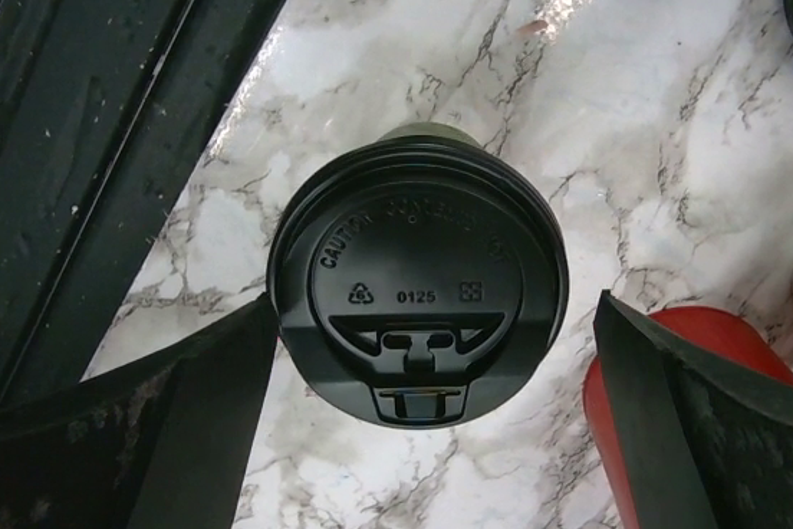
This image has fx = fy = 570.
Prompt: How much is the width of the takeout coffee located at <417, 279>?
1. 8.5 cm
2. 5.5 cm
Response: 1.

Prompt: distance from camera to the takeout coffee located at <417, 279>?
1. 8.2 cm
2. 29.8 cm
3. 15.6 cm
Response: 3.

